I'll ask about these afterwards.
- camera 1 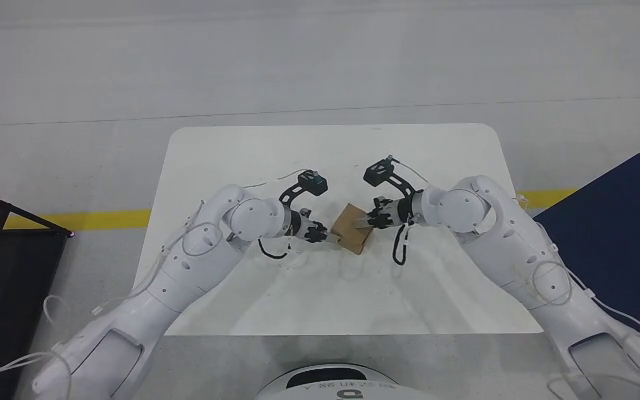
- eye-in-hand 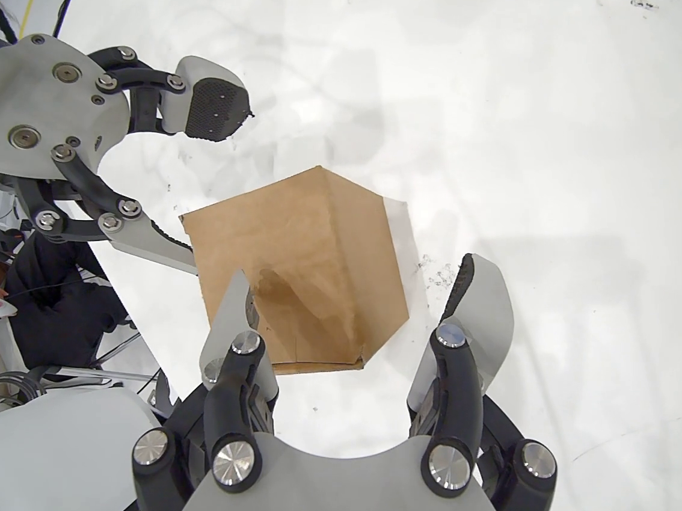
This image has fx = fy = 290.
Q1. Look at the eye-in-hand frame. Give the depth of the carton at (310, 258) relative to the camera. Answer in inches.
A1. About 4.7 inches

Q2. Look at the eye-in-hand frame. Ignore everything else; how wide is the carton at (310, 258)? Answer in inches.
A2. About 3.3 inches

